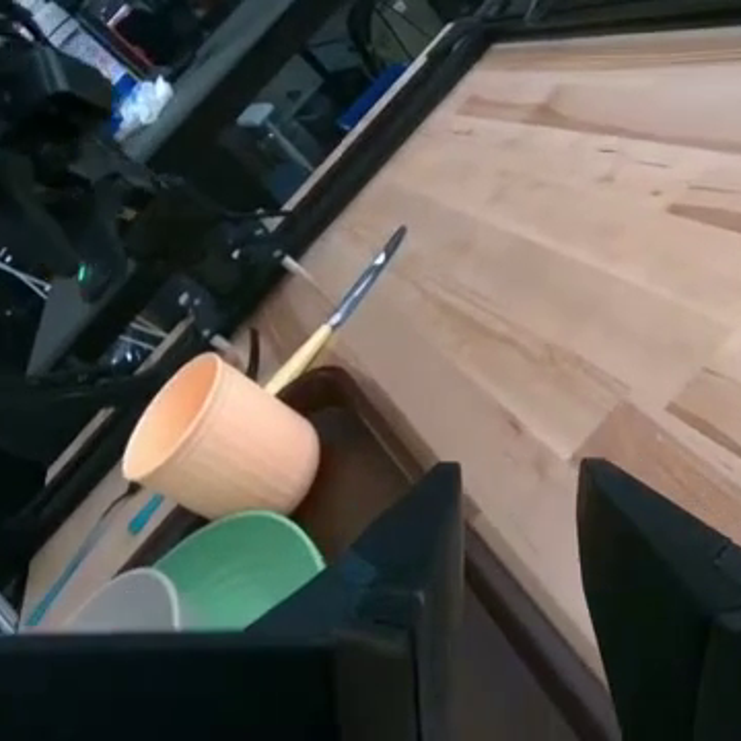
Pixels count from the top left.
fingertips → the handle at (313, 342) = 44.2 centimeters.
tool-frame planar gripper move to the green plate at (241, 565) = Left 13.3 centimeters, then down 18.3 centimeters.
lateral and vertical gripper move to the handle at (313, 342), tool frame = Left 12.2 centimeters, then down 10.9 centimeters.
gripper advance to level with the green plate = 22.5 centimeters.
